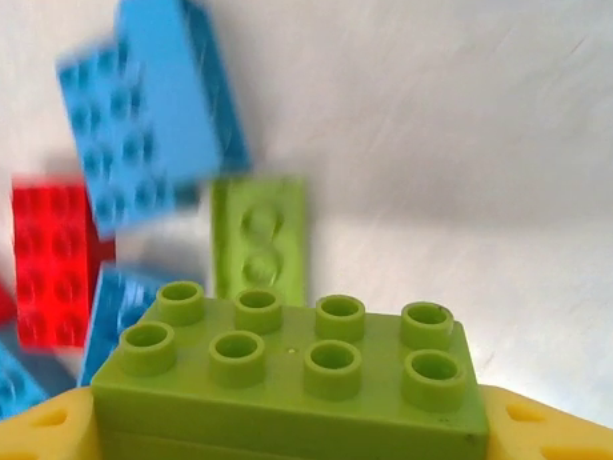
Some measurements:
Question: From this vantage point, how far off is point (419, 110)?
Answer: Roughly 17.6 cm.

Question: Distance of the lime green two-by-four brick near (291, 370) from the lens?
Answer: Roughly 8.4 cm.

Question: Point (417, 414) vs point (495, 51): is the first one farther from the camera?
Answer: No.

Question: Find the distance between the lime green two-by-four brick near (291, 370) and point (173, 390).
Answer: Roughly 1.8 cm.

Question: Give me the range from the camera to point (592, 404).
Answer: Roughly 17.3 cm.

